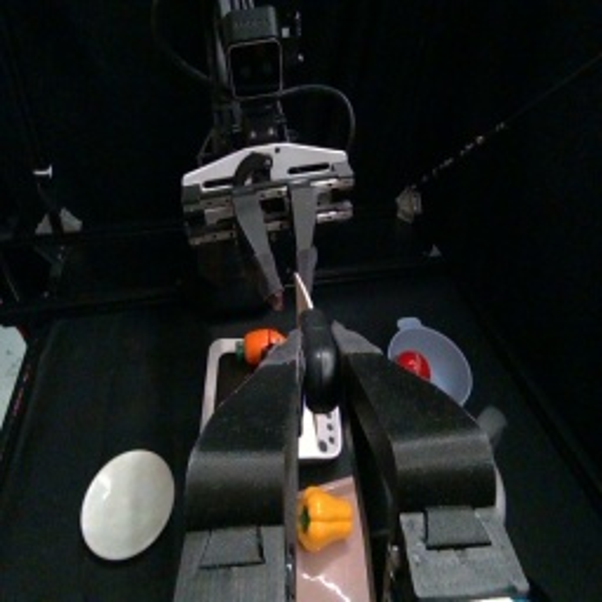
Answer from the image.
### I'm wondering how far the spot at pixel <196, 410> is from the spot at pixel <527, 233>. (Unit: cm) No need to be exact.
Around 55 cm.

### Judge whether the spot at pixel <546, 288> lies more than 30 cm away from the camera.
Yep.

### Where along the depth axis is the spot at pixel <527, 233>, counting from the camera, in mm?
Around 584 mm.

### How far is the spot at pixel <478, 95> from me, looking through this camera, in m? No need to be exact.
Around 0.67 m.

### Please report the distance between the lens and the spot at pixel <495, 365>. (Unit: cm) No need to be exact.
Around 61 cm.

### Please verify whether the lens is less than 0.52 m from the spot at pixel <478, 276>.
Nope.

